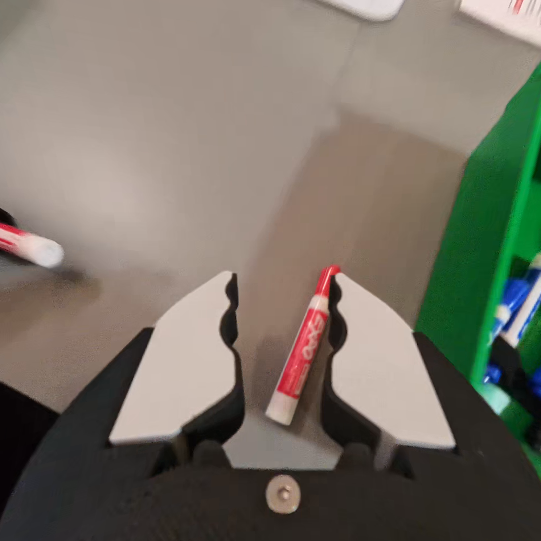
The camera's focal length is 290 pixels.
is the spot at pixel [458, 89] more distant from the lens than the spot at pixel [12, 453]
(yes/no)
Yes.
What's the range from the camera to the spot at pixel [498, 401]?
8.0 in.
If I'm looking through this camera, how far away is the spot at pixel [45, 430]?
8.7 in.
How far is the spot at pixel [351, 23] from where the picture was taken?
13.2 in.
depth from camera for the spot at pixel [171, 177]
10.6 in.
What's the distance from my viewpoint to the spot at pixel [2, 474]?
8.0 in.
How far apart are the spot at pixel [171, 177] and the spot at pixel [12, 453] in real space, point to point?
9.6 in.
